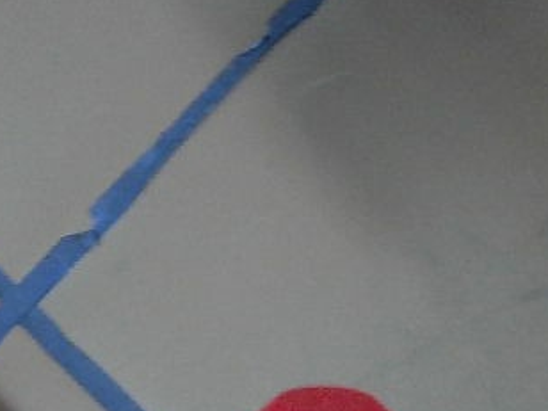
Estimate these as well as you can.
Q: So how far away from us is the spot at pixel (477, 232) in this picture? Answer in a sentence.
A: The estimated depth of the spot at pixel (477, 232) from the camera is 284 millimetres.
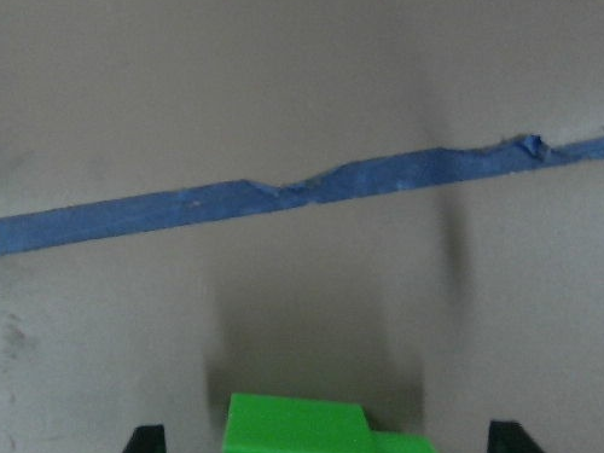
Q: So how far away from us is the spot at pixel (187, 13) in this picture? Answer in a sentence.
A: The estimated depth of the spot at pixel (187, 13) from the camera is 149 millimetres.
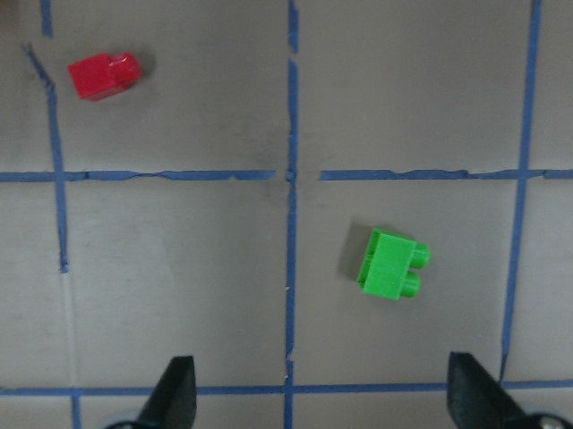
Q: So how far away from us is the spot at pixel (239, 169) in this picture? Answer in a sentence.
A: The estimated depth of the spot at pixel (239, 169) from the camera is 428 millimetres.
